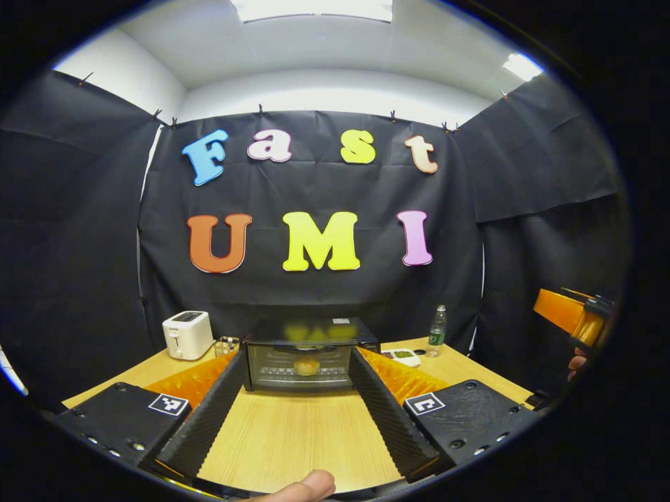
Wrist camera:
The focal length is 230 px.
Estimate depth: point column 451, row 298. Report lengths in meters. 0.951 meters
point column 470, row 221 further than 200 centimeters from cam no
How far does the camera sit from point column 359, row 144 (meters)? 0.992 meters
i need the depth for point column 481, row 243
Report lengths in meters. 0.985 meters
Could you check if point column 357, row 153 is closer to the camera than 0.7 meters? no
